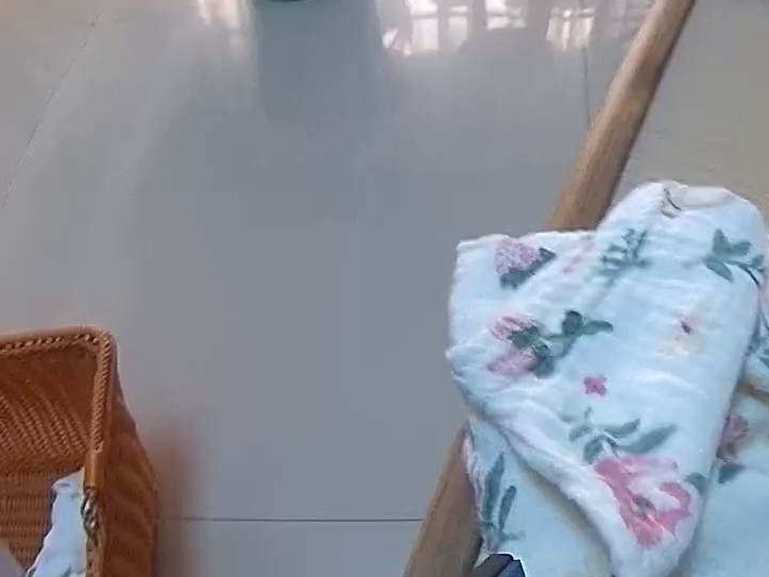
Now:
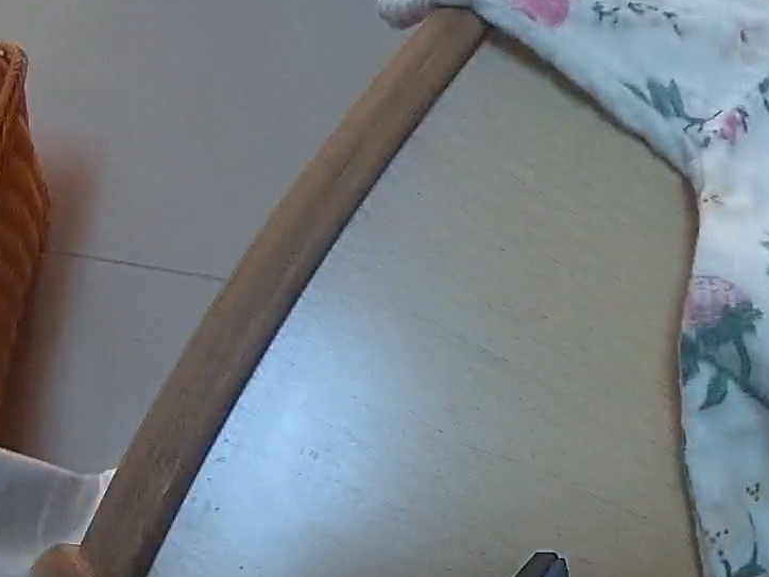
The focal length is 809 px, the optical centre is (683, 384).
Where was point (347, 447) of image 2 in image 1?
out of view
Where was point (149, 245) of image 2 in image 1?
[263, 504]
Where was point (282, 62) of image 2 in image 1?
[347, 314]
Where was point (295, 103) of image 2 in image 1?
[370, 351]
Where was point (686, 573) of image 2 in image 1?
out of view
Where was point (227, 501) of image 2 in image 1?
out of view
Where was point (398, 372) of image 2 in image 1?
hidden
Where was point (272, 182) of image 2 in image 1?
[367, 427]
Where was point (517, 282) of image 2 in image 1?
hidden
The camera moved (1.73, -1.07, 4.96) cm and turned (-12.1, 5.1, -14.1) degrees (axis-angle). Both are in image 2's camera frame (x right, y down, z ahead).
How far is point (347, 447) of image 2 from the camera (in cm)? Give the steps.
In image 1: out of view, so can't triangulate
Depth ≈ 16.2 cm
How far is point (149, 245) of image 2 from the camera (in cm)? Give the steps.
In image 1: (263, 504)
Lens distortion: too large to triangulate
Depth ≈ 56.0 cm
